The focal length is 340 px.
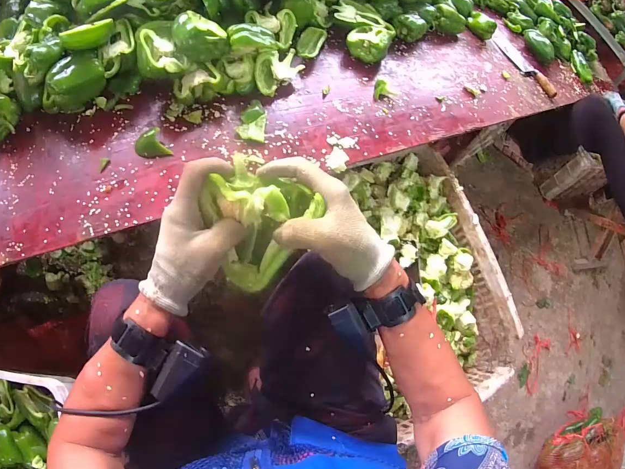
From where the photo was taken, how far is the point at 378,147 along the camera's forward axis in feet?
1.79

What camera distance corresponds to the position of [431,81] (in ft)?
2.09

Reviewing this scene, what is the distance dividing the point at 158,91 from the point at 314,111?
276 mm

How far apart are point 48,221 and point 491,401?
43.37 inches

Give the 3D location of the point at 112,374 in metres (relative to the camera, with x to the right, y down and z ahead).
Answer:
(-0.182, 0.140, 0.259)

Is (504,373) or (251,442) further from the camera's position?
(504,373)

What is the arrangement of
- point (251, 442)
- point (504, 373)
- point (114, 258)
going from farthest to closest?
point (114, 258) → point (504, 373) → point (251, 442)

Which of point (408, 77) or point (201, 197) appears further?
point (408, 77)

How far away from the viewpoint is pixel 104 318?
1.032 ft

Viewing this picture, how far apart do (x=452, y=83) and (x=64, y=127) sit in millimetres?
791

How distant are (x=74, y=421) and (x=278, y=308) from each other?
0.28 meters

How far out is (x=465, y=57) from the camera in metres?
0.71

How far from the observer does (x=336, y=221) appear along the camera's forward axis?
312mm

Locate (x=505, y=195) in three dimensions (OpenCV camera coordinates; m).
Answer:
(0.677, -0.115, 1.030)

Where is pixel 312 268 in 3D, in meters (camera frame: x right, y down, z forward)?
(0.001, 0.041, 0.405)

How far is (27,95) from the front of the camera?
1.280 feet

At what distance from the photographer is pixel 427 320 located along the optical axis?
336mm

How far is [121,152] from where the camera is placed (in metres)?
0.45

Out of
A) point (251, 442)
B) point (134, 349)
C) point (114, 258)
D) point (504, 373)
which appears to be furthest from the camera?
point (114, 258)

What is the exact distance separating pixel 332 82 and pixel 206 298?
55.8cm

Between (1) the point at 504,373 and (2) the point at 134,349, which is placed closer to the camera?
(2) the point at 134,349

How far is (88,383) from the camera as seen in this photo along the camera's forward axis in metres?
0.25

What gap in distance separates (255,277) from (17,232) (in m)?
0.40
